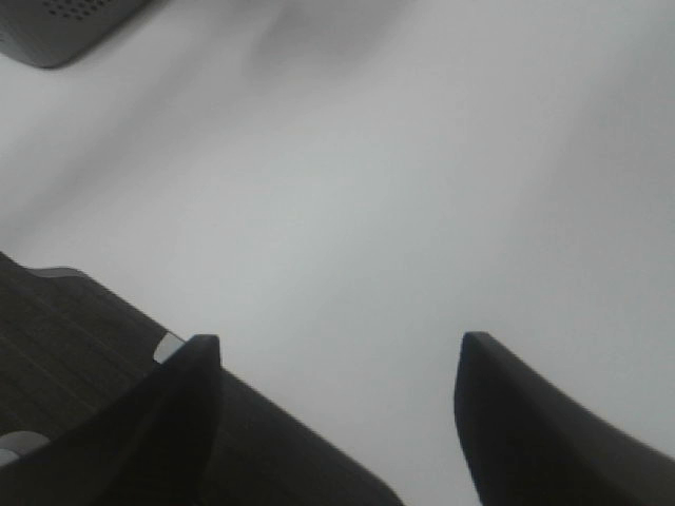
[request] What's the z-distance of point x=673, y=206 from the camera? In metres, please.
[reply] 0.384
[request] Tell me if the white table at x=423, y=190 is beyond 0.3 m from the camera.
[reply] yep
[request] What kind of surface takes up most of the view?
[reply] It is a smooth, plain white surface that looks like a tabletop.
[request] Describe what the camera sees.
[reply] A mostly empty white tabletop fills the view, with part of a grey object with dark dots in the top left corner. Two dark, blurry gripper fingers reach in from the bottom edge. A darker area lies beyond the table's edge at the lower left.
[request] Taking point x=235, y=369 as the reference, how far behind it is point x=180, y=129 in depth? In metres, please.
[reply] 0.124
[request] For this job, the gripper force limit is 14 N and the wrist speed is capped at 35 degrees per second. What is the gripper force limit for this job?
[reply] 14 N
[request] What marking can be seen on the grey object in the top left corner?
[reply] It has rows of small dark dots that look like holes.
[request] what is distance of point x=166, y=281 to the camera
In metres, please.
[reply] 0.411
